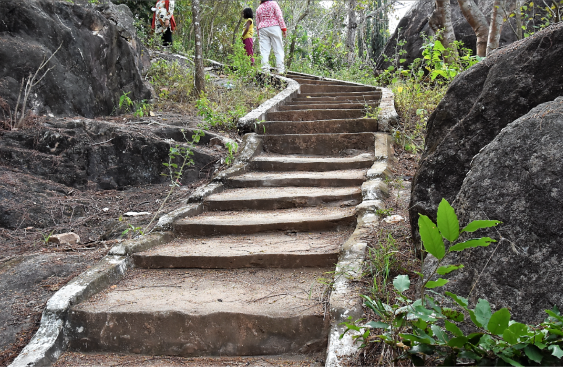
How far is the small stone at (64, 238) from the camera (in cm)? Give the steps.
Edges: (48, 238), (80, 238)
Physical size ≈ 28.8 cm
Apparent size = 80 − 48 = 32 px
Focal length ≈ 410 px
Depth = focal length × physical size ÷ apparent size = 410 × 28.8 ÷ 32 = 369.0 cm
